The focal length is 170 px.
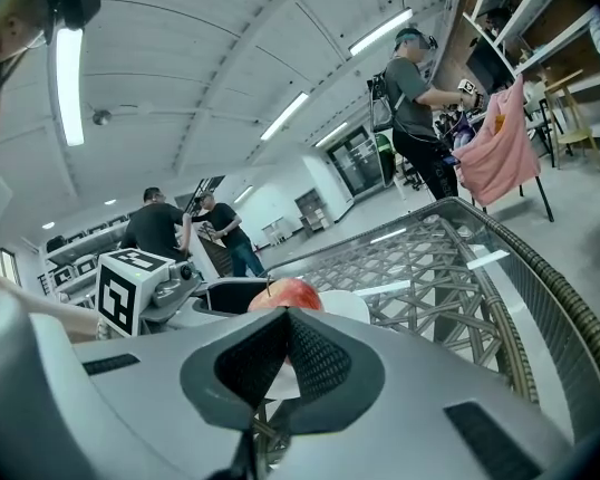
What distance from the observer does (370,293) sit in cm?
22.5

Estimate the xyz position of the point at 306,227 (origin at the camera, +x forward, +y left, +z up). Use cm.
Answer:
(523.4, -19.4, 39.7)

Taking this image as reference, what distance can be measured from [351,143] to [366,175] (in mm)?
1183

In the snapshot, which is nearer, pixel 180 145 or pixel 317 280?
pixel 317 280

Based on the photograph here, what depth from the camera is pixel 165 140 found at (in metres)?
1.985

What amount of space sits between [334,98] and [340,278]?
483.8 centimetres

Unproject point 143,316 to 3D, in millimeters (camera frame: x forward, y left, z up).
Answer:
(104, 130, -69)

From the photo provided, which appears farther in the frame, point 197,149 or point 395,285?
point 197,149

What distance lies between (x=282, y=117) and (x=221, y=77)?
4.624ft

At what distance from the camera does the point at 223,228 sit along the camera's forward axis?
2.095 metres

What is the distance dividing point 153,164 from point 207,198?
1690 millimetres

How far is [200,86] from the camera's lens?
1.494 meters

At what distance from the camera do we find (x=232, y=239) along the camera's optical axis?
6.841 ft

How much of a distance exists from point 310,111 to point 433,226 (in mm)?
4534

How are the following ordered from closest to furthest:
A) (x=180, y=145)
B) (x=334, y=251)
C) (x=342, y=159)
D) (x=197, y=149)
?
(x=334, y=251) < (x=180, y=145) < (x=197, y=149) < (x=342, y=159)

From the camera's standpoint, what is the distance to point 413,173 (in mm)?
3447

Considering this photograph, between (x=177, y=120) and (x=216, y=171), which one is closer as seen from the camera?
(x=177, y=120)

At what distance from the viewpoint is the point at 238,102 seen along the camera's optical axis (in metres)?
2.167

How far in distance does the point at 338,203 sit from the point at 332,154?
5.887 ft

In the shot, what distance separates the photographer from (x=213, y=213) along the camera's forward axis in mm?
2073

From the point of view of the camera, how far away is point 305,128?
4279 mm

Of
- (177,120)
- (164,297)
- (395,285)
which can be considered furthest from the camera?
(177,120)

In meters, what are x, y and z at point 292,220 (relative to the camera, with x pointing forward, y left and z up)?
(5.180, 0.222, 0.603)
